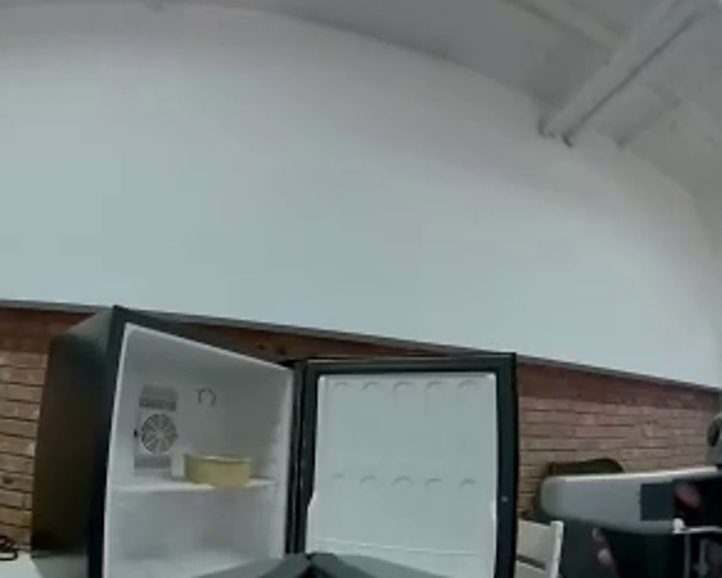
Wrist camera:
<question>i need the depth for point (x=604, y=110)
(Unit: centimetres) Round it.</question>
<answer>193</answer>
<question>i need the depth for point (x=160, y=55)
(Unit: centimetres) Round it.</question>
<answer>142</answer>
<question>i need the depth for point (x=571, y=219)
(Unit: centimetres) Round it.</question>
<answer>192</answer>
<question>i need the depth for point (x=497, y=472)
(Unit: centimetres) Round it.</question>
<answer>59</answer>
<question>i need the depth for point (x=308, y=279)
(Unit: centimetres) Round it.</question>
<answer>127</answer>
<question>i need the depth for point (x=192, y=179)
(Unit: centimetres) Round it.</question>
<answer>125</answer>
